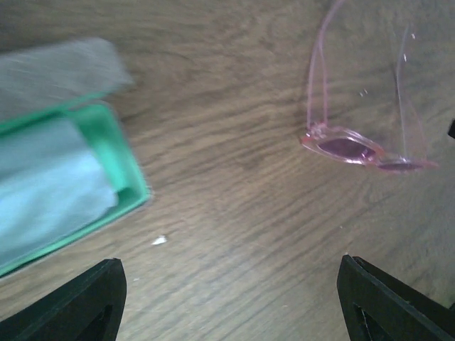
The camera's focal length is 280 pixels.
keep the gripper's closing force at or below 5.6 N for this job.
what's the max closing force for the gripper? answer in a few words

5.6 N at most

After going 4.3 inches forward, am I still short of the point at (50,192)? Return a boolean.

false

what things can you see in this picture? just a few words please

pink glasses, green tray, grey cloth, gripper fingers, wooden surface

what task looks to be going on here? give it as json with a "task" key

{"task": "unclear, maybe picking up or sorting items on a wooden surface"}

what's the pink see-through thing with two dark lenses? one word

sunglasses

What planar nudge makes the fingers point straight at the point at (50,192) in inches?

left: 3.8 inches, up: 0.0 inches

